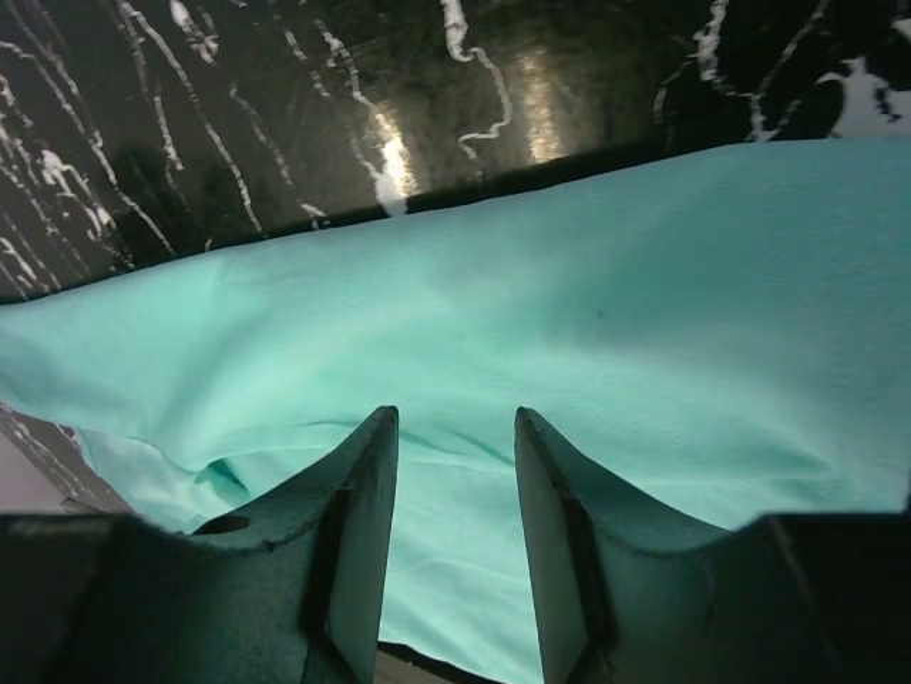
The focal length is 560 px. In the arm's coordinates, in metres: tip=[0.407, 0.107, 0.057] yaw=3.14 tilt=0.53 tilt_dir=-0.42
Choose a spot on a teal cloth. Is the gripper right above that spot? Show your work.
Teal cloth: at (701, 312)
Going straight down, the gripper lands at: (514, 340)
Error right in the image ≈ 0.051 m
Error up in the image ≈ 0.027 m
Image right, in the arm's axes = (cos(yaw), sin(yaw)) = (cos(3.14), sin(3.14)) = (-1.000, 0.002)
Image up, in the arm's axes = (-sin(yaw), cos(yaw)) = (-0.002, -1.000)
Move = error right × image right + error up × image up = 0.051 × (-1.000, 0.002) + 0.027 × (-0.002, -1.000) = (-0.051, -0.027) m
Target = tip + move = (0.407, 0.107) + (-0.051, -0.027) = (0.356, 0.080) m
Length of the move = √((-0.051)² + (-0.027)²) = 0.058 m
Lined up (within 0.02 m)? 0.058 ≥ 0.02, so no
